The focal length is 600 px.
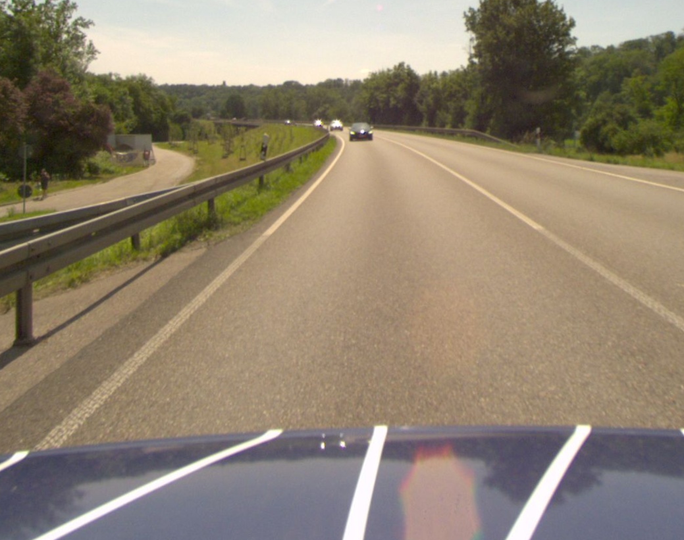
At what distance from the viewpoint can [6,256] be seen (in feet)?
20.9

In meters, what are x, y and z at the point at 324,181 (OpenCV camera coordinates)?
(-0.39, -2.51, 16.86)

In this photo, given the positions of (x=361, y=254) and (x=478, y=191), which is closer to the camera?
(x=361, y=254)

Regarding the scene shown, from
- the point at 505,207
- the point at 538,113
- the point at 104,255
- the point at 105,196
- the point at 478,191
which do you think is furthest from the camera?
the point at 105,196

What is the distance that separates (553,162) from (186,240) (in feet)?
49.4

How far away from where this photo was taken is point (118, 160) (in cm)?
6473

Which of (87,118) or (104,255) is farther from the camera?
(87,118)

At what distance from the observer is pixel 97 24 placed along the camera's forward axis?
70.1 metres

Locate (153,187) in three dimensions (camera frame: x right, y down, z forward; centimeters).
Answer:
(-1265, -581, 4202)

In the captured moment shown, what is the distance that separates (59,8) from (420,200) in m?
68.4

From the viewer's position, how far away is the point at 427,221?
963 centimetres

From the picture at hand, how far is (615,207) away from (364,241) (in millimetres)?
4922

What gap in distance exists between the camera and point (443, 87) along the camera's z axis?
6471 cm

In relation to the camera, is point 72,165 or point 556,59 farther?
point 72,165

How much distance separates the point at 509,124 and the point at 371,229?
97.3ft

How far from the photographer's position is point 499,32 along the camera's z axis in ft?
110

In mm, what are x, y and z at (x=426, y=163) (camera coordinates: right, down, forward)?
(3180, -3795, 21204)

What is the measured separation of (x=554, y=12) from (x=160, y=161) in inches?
2083

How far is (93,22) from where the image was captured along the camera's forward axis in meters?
69.8

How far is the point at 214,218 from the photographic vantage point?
32.2 ft

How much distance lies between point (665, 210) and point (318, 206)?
630 centimetres

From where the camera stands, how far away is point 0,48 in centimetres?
6144

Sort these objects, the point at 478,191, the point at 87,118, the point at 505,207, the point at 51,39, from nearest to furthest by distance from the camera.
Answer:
1. the point at 505,207
2. the point at 478,191
3. the point at 87,118
4. the point at 51,39
